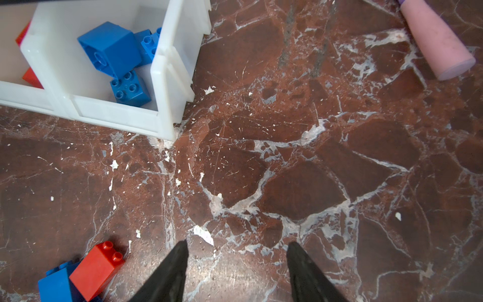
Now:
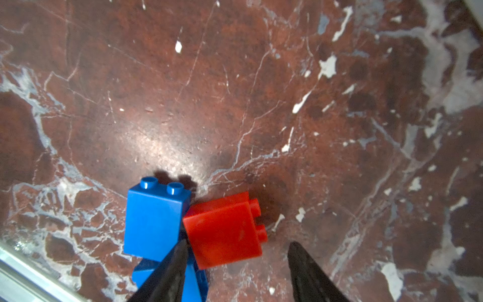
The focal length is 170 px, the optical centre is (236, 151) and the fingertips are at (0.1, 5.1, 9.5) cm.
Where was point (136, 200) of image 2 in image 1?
[43, 283]
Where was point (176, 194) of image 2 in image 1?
[65, 267]
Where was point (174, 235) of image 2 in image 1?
[68, 294]
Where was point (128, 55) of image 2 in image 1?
[31, 216]
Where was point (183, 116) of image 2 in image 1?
[63, 226]
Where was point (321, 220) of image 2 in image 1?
[149, 229]
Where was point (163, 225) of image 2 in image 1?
[60, 289]
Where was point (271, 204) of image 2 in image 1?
[122, 239]
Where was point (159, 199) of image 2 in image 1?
[54, 275]
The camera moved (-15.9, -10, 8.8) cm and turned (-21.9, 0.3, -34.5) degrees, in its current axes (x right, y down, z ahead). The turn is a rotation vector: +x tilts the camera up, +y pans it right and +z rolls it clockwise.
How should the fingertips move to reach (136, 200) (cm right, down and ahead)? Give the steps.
Match in image 1: (43, 283)
Lens distortion: small, but non-square pixels can throw off triangulation
Estimated depth ~ 9.4 cm
Right of the camera ~ -5.5 cm
Down from the camera ~ 2.5 cm
Offset = (right, down, depth) - fingertips = (-5.5, 2.5, 9.4) - (0.1, 5.1, 9.5) = (-5.6, -2.6, -0.1) cm
Would the fingertips close on that exact spot? no
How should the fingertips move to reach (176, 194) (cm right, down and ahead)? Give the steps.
Match in image 1: (65, 267)
Lens distortion: small
Corrected for the turn = (65, 267) rotated by (21.9, -0.3, 34.5) degrees = (58, 88)
Shift in x = 58 - 176 = -118 px
Pixels from centre = 58 - 236 = -178 px
Depth = (focal length * move right - pixels from centre * move ahead) / shift = (170 * (-15.9) - (-178) * 8.8) / (-118) = (-2703 - (-1566.4)) / (-118) = -1136.6 / (-118) = 9.6 cm
Right of the camera = (x - centre x) * depth / focal length = (176 - 236) * 9.6 / 170 = -3.4 cm
Down from the camera = (y - centre y) * depth / focal length = (194 - 151) * 9.6 / 170 = 2.4 cm
Offset = (right, down, depth) - fingertips = (-3.4, 2.4, 9.6) - (0.1, 5.1, 9.5) = (-3.5, -2.7, 0.1) cm
Would the fingertips close on that exact spot? no
